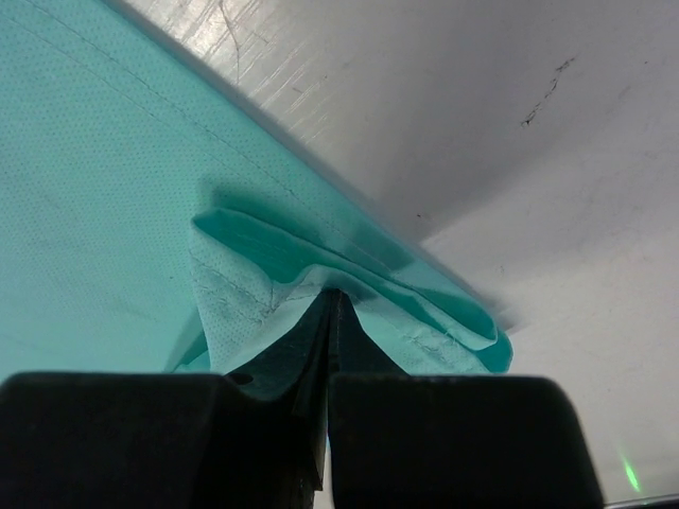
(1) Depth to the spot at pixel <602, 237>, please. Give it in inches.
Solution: About 5.2 inches.
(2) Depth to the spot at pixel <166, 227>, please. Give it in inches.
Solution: About 5.3 inches.
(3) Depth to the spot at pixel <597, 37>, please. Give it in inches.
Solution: About 3.6 inches.
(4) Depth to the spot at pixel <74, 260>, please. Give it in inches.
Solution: About 5.8 inches.
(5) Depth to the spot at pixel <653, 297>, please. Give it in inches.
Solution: About 5.9 inches.
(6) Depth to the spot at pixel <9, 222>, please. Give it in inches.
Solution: About 5.4 inches.
